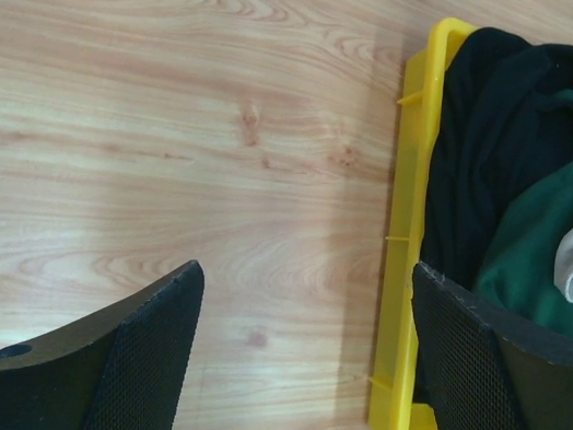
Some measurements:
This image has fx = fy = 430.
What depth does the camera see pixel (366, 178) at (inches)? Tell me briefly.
Its depth is about 14.9 in.
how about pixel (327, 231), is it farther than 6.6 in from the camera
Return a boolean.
true
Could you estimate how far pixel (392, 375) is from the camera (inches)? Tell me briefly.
Pixel (392, 375) sits about 13.6 in away.
